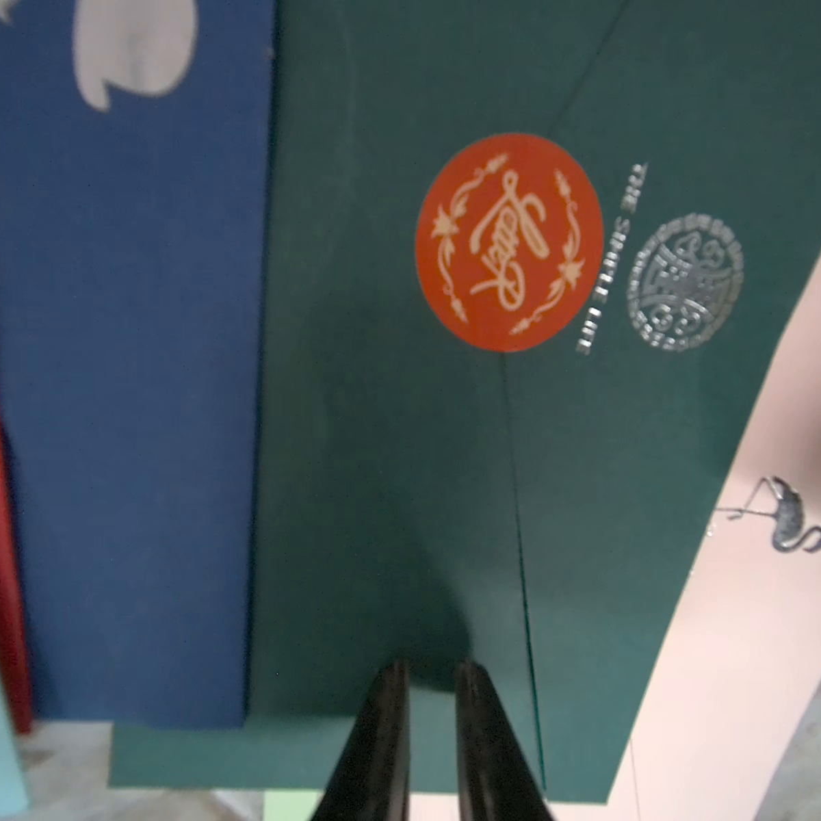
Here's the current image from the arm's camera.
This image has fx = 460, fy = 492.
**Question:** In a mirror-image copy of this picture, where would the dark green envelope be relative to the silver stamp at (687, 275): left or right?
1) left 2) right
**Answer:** 2

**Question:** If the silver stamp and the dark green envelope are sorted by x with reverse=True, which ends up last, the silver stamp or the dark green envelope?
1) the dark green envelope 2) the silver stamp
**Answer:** 1

